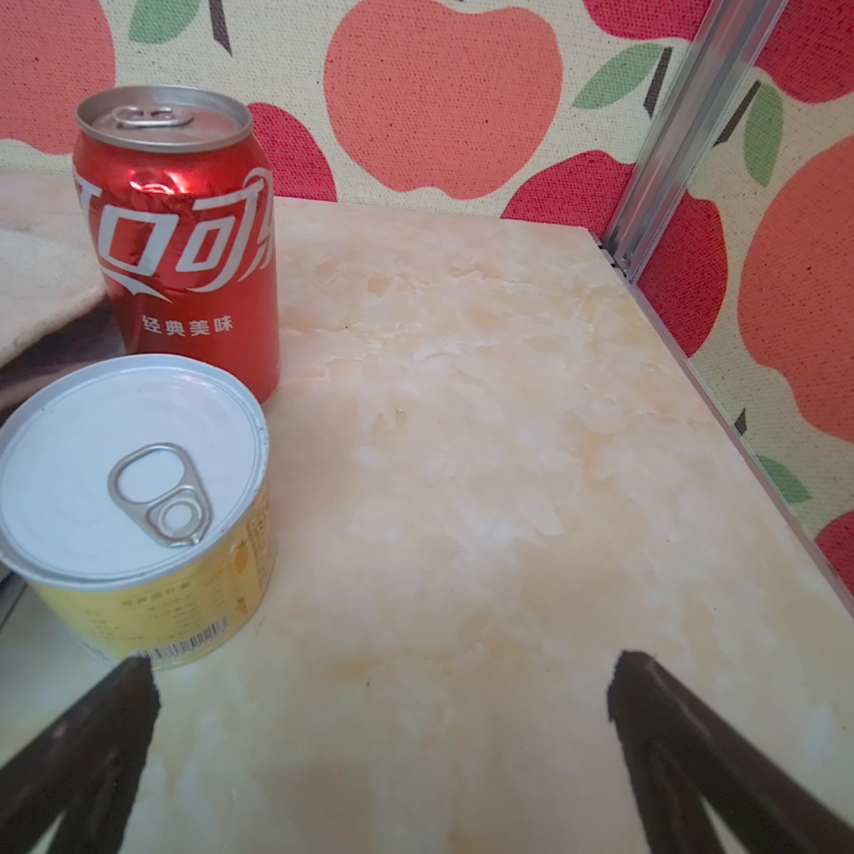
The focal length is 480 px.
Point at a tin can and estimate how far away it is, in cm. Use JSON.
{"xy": [170, 161], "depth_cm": 15.0}
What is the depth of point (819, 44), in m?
0.326
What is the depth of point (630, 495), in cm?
23.7
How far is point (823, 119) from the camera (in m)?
0.322
